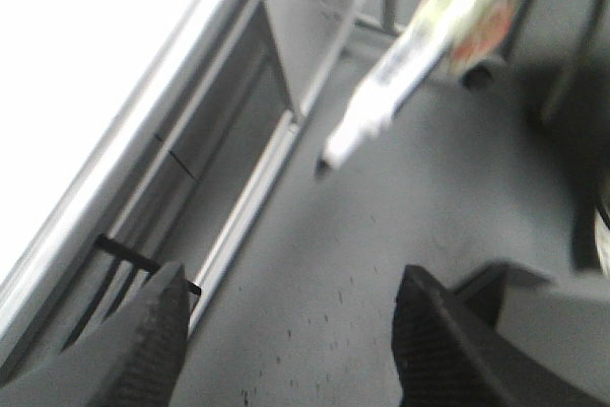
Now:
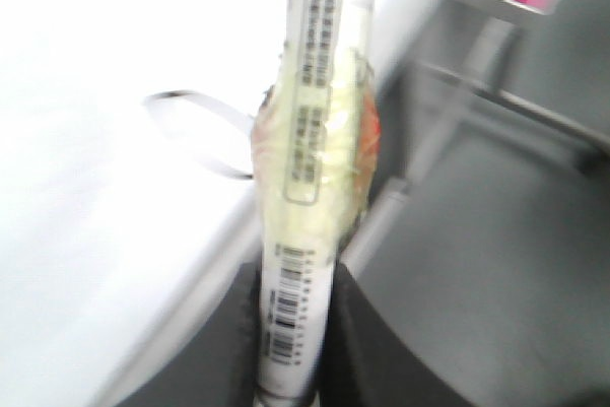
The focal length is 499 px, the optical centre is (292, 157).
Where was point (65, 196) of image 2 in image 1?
out of view
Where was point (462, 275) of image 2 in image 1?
[374, 193]
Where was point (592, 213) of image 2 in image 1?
[479, 123]
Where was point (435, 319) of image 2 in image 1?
[354, 234]
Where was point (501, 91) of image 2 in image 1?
[393, 25]
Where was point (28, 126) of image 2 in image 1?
out of view
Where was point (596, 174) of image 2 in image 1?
[481, 88]
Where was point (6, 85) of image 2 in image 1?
out of view
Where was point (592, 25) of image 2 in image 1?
out of view
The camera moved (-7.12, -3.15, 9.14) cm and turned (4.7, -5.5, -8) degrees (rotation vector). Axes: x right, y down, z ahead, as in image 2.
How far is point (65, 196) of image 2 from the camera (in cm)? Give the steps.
Match in image 1: out of view, so can't triangulate
Depth ~ 20.8 cm
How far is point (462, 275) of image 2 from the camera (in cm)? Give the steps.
Match in image 1: (374, 193)
Lens distortion: small
Without the rotation = (374, 193) rotated by (-4.7, 5.5, 8) degrees = (416, 250)
Shift in x = 416 - 462 = -46 px
Pixels from centre = 416 - 292 = 124 px
Depth = (focal length * move right - pixels from centre * move ahead) / shift = (499 * (-7.12) - 124 * 9.14) / (-46) = (-3552.88 - 1133.36) / (-46) = -4686.24 / (-46) = 101.9 cm
